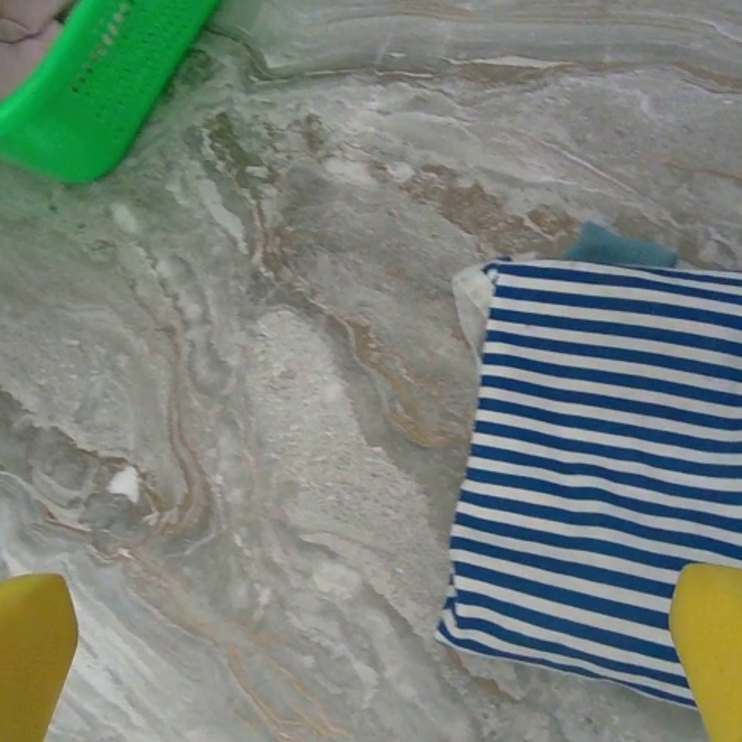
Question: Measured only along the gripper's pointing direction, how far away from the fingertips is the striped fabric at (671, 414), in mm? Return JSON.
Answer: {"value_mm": 127}

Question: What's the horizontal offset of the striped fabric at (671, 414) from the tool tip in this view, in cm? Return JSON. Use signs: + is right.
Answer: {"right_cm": 11.3}

